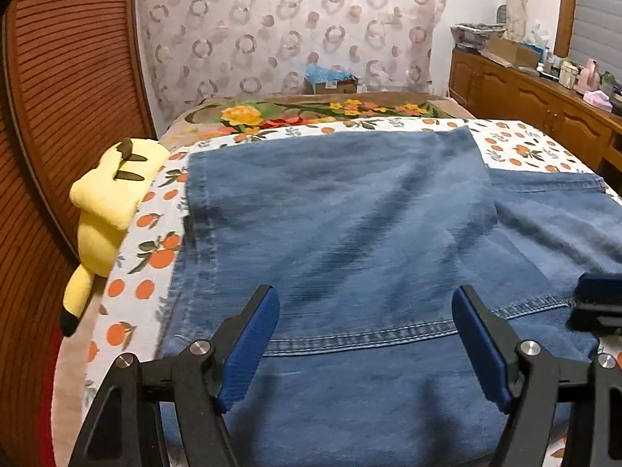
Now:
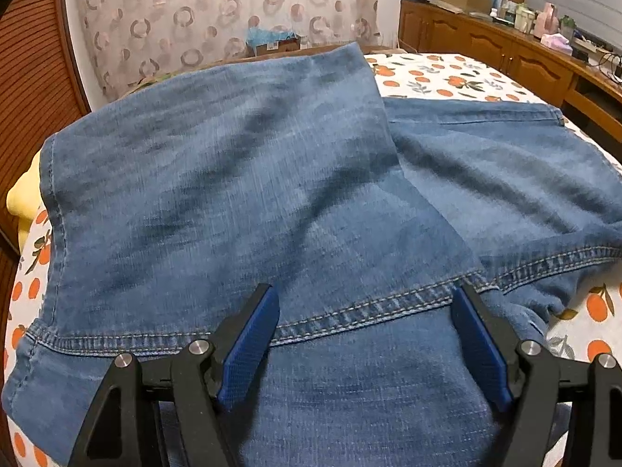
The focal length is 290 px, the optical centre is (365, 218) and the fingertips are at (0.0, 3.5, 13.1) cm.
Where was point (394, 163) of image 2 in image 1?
[495, 222]
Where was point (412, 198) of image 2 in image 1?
[511, 248]
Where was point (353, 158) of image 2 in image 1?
[476, 216]
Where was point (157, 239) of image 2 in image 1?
[340, 264]
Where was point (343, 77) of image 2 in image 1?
[460, 154]
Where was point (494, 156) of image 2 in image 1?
[558, 222]
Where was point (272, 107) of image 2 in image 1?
[417, 172]
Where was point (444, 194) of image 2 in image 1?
[527, 247]
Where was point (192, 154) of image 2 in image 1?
[366, 200]
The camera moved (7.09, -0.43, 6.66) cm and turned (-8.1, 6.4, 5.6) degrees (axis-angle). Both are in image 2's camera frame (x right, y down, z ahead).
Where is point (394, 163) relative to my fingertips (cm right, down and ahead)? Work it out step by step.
Match in image 1: (495, 222)
Lens distortion: too large to triangulate
Depth by eye ≈ 18.9 cm
Right of the camera = (x - centre x) · depth / focal length = (394 - 365) · 18.9 / 290 = 1.9 cm
Down from the camera = (y - centre y) · depth / focal length = (163 - 218) · 18.9 / 290 = -3.6 cm
From the fingertips = (right, down, depth) - fingertips = (1.9, -3.6, 18.9) - (0.0, 3.5, 13.1) = (1.9, -7.1, 5.8) cm
Is that point where the fingertips would close? no
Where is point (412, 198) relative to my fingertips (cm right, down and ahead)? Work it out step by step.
Match in image 1: (511, 248)
Lens distortion: too large to triangulate
Depth by eye ≈ 16.5 cm
Right of the camera = (x - centre x) · depth / focal length = (412 - 365) · 16.5 / 290 = 2.7 cm
Down from the camera = (y - centre y) · depth / focal length = (198 - 218) · 16.5 / 290 = -1.1 cm
From the fingertips = (right, down, depth) - fingertips = (2.7, -1.1, 16.5) - (0.0, 3.5, 13.1) = (2.7, -4.6, 3.4) cm
Is that point where the fingertips would close? no
